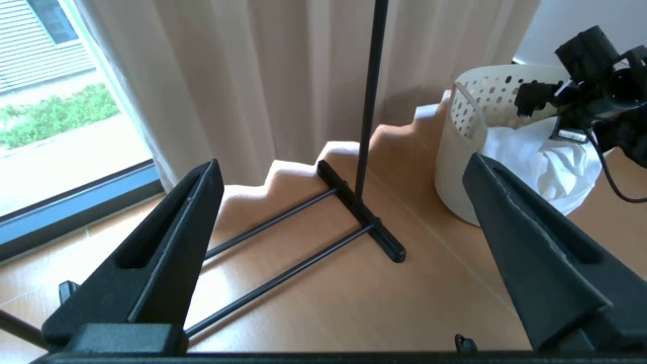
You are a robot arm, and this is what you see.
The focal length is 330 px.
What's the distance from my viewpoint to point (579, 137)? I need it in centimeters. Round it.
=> Approx. 56 cm.
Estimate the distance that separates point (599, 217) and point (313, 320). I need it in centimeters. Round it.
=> Approx. 87 cm.
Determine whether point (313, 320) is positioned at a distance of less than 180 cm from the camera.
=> Yes.
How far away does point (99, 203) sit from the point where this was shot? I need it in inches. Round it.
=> Approx. 38 in.
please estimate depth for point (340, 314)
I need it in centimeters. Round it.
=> Approx. 78 cm.
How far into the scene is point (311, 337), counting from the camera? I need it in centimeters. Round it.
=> Approx. 75 cm.
